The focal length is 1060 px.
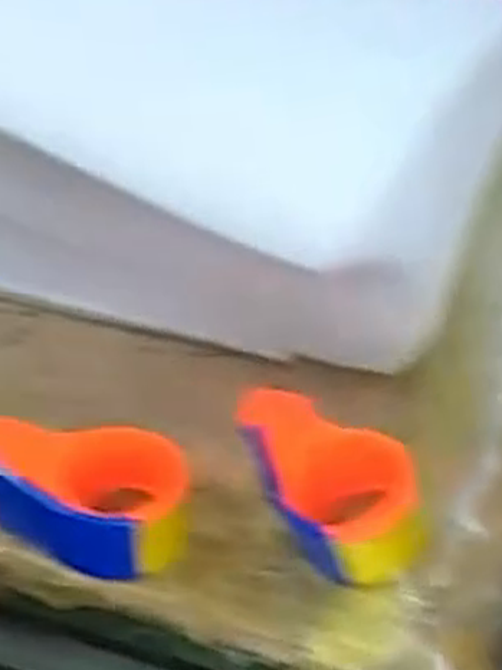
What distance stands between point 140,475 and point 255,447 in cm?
8.7

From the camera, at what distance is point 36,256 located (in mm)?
832

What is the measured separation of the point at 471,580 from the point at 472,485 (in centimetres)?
7.7

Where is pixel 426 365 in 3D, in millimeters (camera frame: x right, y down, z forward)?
(125, 22, 751)

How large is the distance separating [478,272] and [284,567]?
1.068 feet

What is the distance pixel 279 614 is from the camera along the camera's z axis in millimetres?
667

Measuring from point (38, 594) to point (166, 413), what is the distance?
6.14 inches

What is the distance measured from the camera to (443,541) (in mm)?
660

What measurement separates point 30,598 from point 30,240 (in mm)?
267

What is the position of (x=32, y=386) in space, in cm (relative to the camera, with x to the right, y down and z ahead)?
(-16.3, 4.0, 81.6)

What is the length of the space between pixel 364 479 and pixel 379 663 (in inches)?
4.99

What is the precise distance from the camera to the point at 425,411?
771mm

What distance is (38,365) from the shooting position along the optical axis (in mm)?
851

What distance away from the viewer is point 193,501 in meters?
0.730

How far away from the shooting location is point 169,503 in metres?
0.699

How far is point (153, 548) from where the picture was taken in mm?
725

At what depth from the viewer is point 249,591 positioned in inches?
26.95

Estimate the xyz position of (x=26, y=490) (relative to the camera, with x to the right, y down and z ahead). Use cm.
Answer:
(-14.0, 9.9, 67.2)

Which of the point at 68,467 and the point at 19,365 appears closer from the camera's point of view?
the point at 68,467

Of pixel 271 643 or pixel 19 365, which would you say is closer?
pixel 271 643
